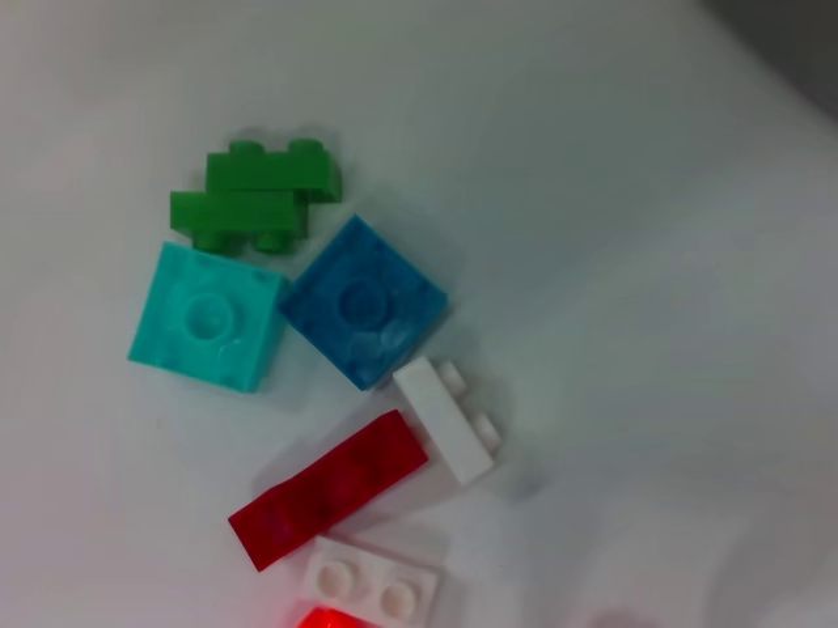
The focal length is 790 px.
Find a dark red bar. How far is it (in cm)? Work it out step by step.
Pixel: (382, 454)
Endpoints: (244, 545), (411, 434)
Size in the image = sqrt((411 - 244)^2 + (545 - 434)^2) = 201 px
True size ≈ 4.8 cm
Distance from the camera = focal length * true size / size in the image = 790 * 4.8 / 201 = 18.9 cm
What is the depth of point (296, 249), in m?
0.21
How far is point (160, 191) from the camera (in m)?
0.21
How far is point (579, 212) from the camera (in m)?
0.20
